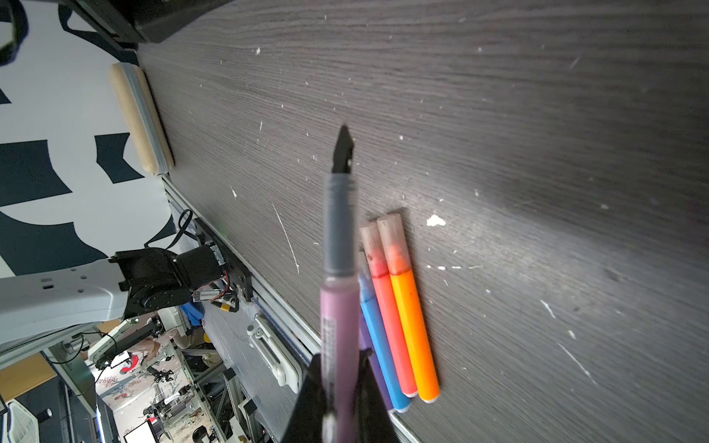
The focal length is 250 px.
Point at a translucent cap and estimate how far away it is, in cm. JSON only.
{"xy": [390, 225], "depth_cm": 15.8}
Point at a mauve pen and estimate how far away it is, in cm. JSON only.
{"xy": [333, 348], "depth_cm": 7.2}
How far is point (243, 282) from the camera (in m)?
0.395
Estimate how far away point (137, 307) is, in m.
0.340
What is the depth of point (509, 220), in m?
0.119
